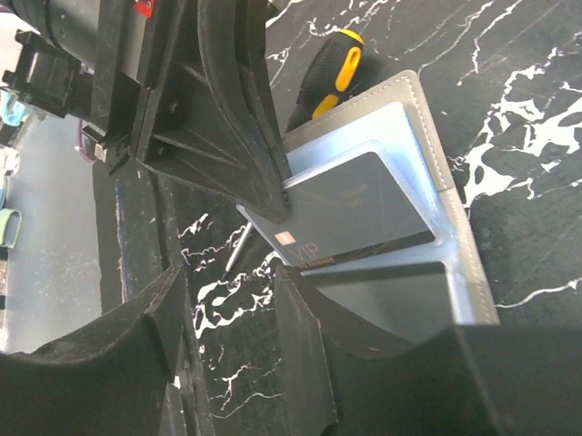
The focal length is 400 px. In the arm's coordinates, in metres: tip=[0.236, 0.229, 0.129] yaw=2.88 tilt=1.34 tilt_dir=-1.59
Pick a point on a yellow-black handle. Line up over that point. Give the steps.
Yellow-black handle: at (326, 86)
Spot straight below the gripper: (372, 305)
Error right in the image ≈ 0.001 m
Error up in the image ≈ 0.140 m
Image right, in the arm's axes = (cos(yaw), sin(yaw)) = (cos(2.88), sin(2.88)) = (-0.966, 0.259)
Image up, in the arm's axes = (-sin(yaw), cos(yaw)) = (-0.259, -0.966)
Move = error right × image right + error up × image up = 0.001 × (-0.966, 0.259) + 0.140 × (-0.259, -0.966) = (-0.037, -0.135) m
Target = tip + move = (0.236, 0.229) + (-0.037, -0.135) = (0.199, 0.094) m
Distance to move = √((-0.037)² + (-0.135)²) = 0.140 m
Lined up already (within 0.02 m)? 0.140 ≥ 0.02, so no
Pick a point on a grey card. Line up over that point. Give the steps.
Grey card: at (355, 220)
Spot straight below the gripper: (372, 305)
Error right in the image ≈ 0.021 m, ignoring height (the point only appears left of the landing spot because of the viewpoint)
Error up in the image ≈ 0.034 m
Image right, in the arm's axes = (cos(yaw), sin(yaw)) = (cos(2.88), sin(2.88)) = (-0.966, 0.259)
Image up, in the arm's axes = (-sin(yaw), cos(yaw)) = (-0.259, -0.966)
Move = error right × image right + error up × image up = 0.021 × (-0.966, 0.259) + 0.034 × (-0.259, -0.966) = (-0.029, -0.027) m
Target = tip + move = (0.236, 0.229) + (-0.029, -0.027) = (0.207, 0.202) m
Distance to move = √((-0.029)² + (-0.027)²) = 0.040 m
Lined up already (within 0.02 m)? 0.040 ≥ 0.02, so no
